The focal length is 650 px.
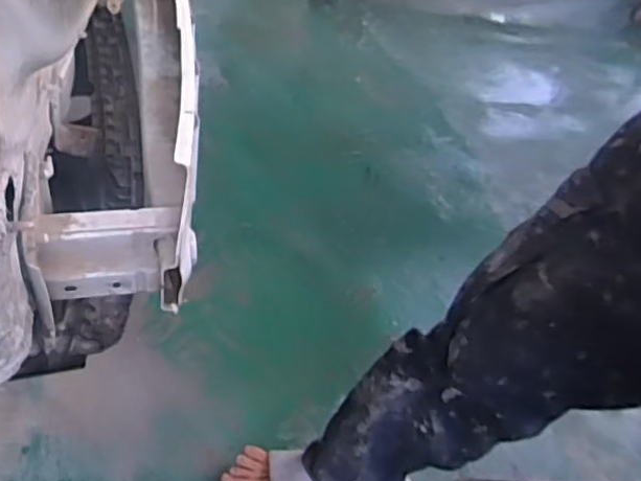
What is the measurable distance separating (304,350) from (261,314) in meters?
0.10

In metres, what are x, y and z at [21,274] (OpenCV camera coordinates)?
(-0.239, 0.026, 0.488)

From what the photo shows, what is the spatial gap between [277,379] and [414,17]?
4.318 feet

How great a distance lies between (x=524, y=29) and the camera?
211.2 centimetres

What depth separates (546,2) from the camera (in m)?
2.19

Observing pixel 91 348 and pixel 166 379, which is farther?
pixel 166 379

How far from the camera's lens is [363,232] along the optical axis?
4.556 feet

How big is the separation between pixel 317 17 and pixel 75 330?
1466 millimetres

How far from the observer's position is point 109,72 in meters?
1.03

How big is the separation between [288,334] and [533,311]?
2.107 feet

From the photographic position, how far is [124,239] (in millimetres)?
566

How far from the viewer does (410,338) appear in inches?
29.74

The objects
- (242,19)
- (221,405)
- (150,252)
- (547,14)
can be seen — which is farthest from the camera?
(547,14)

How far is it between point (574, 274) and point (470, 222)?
0.89 m

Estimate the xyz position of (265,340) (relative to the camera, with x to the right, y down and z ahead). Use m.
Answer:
(-0.102, 0.180, 1.168)

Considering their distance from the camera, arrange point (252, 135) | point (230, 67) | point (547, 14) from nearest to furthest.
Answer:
point (252, 135)
point (230, 67)
point (547, 14)

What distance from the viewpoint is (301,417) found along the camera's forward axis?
1061mm

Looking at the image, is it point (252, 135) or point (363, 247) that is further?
point (252, 135)

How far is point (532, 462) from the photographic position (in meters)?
1.09

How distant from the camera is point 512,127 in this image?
1.72 metres

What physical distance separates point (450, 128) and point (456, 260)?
16.14 inches

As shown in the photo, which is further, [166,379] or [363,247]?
[363,247]

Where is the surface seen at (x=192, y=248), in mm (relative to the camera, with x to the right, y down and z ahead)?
(-119, 8, 596)
